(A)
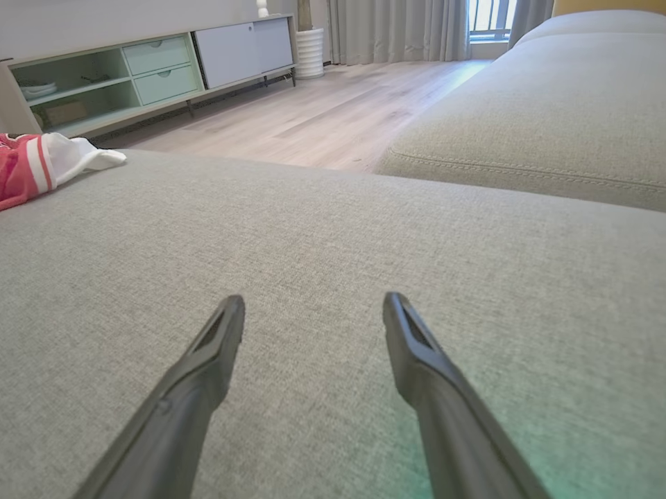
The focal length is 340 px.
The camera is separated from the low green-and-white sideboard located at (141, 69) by 73 in.
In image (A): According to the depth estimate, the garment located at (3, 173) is 11 in from the camera.
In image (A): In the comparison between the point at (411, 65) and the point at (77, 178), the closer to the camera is the point at (77, 178).
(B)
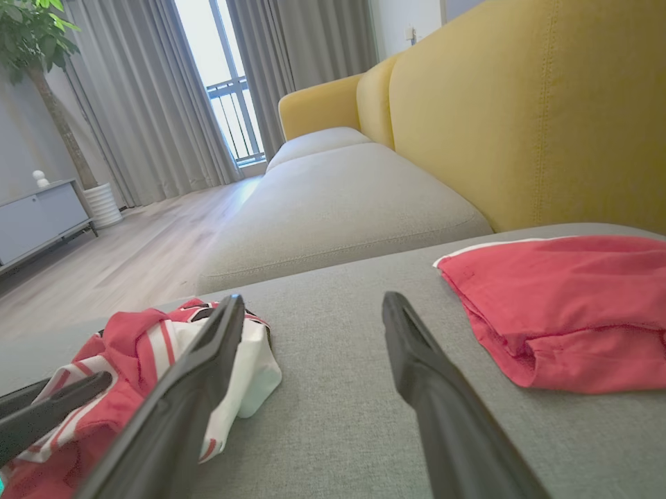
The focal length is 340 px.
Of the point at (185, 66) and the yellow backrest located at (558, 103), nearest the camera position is the yellow backrest located at (558, 103).
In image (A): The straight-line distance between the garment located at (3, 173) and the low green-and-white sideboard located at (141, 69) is 78 in.
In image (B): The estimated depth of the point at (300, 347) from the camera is 11 in.
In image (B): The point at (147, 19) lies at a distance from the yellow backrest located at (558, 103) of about 155 in.
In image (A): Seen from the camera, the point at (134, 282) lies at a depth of 7 in.
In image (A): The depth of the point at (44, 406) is 4 in.
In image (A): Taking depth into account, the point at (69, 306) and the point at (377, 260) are 6 in apart.
